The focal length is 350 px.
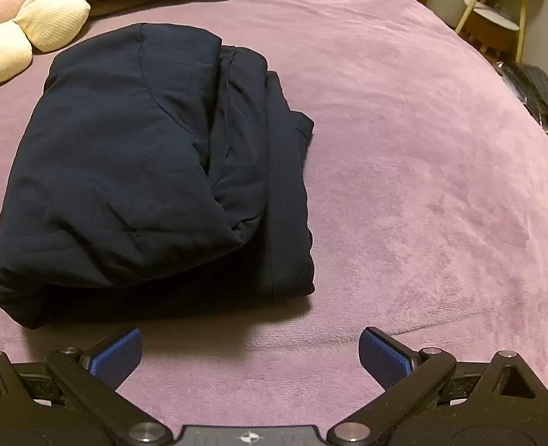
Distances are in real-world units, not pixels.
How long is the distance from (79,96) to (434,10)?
8.029 ft

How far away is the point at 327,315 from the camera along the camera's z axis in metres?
0.271

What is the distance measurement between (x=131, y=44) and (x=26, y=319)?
277mm

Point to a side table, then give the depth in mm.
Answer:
(498, 17), 1503 mm

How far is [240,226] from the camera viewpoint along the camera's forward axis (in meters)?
0.208

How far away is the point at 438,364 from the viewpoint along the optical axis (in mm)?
77

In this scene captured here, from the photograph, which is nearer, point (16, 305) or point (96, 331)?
point (16, 305)

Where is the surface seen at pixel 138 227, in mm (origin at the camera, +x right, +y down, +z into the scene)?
(-79, 2, 192)

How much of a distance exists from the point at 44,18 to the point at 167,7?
0.925 ft

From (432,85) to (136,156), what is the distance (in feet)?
1.536

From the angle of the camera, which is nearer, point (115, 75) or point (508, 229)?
point (115, 75)

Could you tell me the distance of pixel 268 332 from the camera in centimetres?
26.0

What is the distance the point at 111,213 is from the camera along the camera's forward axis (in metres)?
0.196

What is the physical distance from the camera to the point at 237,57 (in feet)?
1.130

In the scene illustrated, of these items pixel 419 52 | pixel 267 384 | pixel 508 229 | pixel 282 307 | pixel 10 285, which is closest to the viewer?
pixel 10 285

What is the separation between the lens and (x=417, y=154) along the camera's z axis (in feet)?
1.266

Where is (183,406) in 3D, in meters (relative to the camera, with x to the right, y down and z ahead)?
(-0.065, 0.133, 0.222)

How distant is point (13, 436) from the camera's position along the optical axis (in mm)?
42
